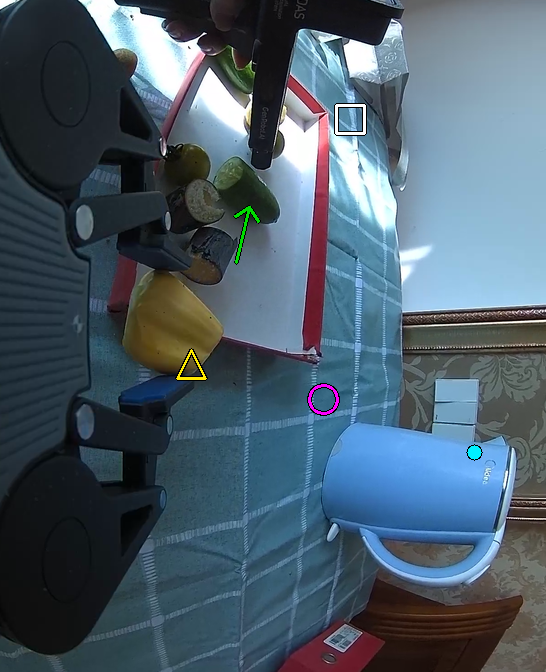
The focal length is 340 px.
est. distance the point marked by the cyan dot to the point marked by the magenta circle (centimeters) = 20
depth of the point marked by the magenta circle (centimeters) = 39
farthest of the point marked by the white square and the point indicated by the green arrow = point marked by the white square
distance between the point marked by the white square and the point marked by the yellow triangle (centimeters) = 55
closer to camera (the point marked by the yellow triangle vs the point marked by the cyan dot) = point marked by the yellow triangle
